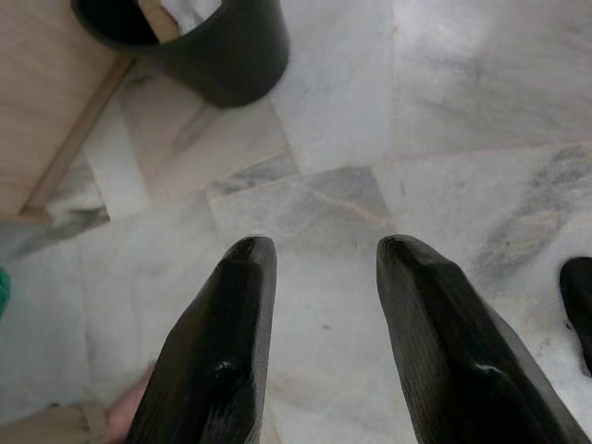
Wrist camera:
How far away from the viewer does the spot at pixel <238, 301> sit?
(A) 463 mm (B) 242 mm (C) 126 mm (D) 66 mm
D
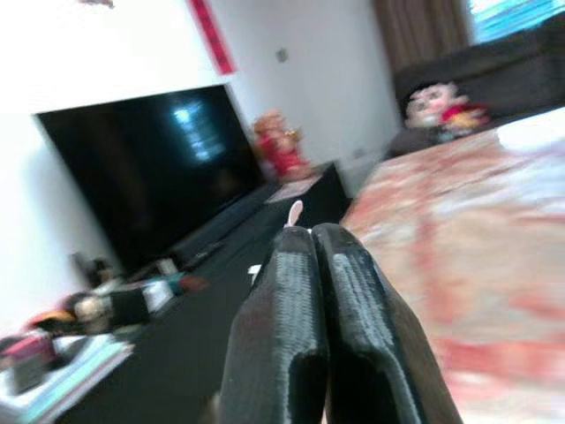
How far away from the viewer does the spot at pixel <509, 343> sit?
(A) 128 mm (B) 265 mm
B
